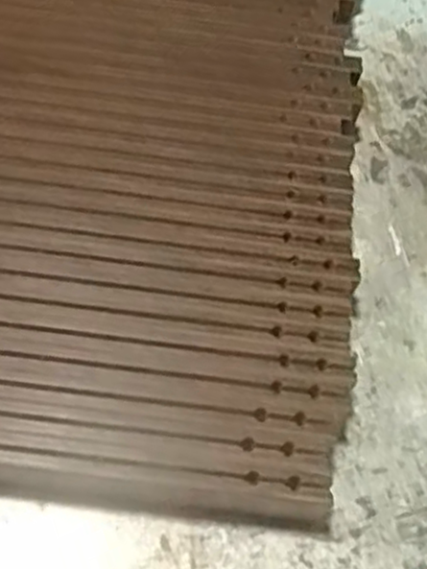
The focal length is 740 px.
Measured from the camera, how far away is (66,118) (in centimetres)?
45.5

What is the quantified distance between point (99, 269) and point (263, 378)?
0.106 metres

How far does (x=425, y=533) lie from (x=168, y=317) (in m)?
0.173

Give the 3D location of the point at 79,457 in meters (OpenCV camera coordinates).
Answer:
(-0.063, 0.079, 0.363)

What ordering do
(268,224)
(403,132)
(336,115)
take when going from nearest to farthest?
(268,224)
(336,115)
(403,132)

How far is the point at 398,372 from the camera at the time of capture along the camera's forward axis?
45.0 cm

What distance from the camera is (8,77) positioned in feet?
1.531

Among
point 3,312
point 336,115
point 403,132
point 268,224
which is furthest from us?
point 403,132

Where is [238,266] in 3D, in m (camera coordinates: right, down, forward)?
(0.014, -0.011, 0.419)

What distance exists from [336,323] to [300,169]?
0.104 meters

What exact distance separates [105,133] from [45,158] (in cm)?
4.1

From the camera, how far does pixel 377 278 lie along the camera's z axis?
0.480 m

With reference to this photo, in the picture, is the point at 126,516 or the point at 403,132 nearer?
the point at 126,516

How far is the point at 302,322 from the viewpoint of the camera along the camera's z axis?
407mm

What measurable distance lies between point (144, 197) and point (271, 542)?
0.196 metres

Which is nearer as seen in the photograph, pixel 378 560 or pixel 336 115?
pixel 378 560

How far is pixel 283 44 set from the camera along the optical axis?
507mm

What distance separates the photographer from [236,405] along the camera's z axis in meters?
0.381

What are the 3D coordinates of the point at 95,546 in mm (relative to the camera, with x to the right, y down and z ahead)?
(-58, 126, 386)

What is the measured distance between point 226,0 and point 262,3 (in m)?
0.027

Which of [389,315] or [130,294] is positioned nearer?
[130,294]

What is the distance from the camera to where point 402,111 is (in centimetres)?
55.2

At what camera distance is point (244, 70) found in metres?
0.486
